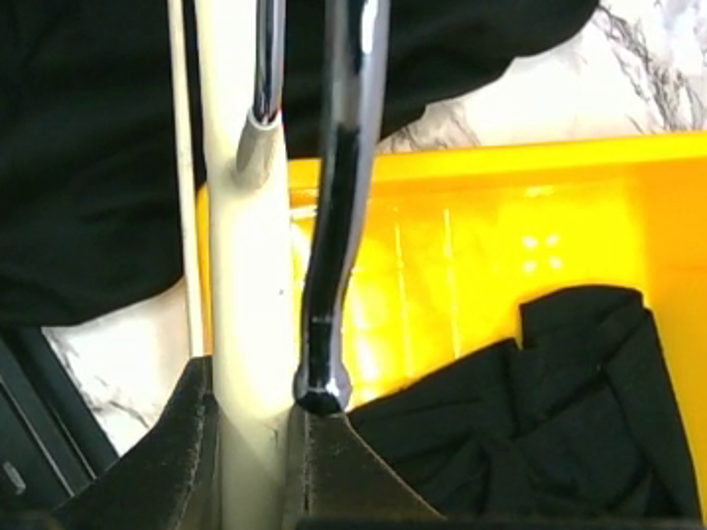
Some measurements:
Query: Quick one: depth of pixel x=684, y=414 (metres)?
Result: Somewhere near 0.394 m.
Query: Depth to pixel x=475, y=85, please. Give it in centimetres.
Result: Its depth is about 36.6 cm.
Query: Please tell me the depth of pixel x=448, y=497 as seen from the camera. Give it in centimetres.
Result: It's 36.7 cm away.
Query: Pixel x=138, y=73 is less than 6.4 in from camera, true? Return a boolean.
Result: False
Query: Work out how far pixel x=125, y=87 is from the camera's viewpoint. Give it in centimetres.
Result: Roughly 30.1 cm.
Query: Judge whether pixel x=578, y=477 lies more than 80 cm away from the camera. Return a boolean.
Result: False
